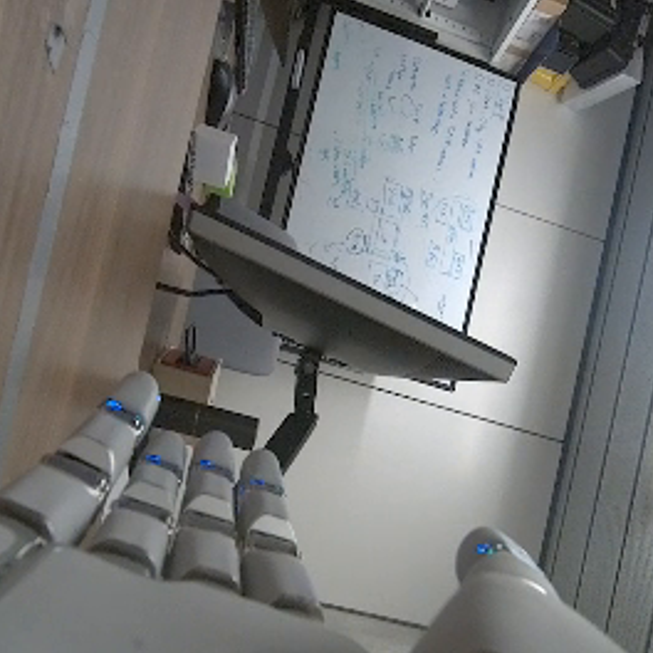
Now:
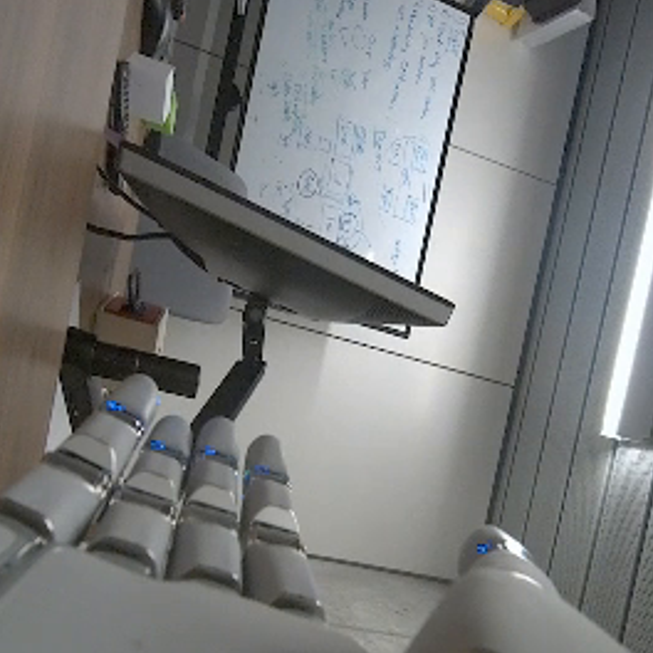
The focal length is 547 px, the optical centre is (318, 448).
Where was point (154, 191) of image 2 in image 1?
[215, 248]
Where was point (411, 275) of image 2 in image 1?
[457, 325]
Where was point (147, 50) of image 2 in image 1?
[211, 121]
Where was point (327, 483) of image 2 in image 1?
[371, 540]
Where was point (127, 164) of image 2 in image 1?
[193, 224]
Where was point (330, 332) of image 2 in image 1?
[373, 384]
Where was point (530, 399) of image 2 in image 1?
[581, 455]
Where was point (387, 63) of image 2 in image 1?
[433, 129]
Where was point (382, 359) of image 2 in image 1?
[426, 412]
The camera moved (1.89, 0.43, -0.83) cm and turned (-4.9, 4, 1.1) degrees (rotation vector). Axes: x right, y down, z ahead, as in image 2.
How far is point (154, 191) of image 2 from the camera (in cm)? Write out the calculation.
Same point in image 1: (215, 248)
Lens distortion: small, but non-square pixels can throw off triangulation
Estimated depth ≈ 53.5 cm
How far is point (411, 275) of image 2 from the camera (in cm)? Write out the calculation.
Same point in image 1: (457, 325)
Lens distortion: small, but non-square pixels can throw off triangulation
Estimated depth ≈ 209.2 cm
